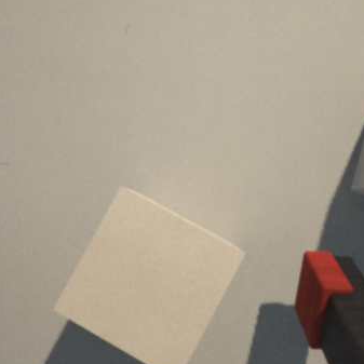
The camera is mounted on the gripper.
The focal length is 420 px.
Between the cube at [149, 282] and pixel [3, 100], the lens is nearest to the cube at [149, 282].
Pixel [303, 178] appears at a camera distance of 5.2 in.
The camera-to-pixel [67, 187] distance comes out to 5.3 in.
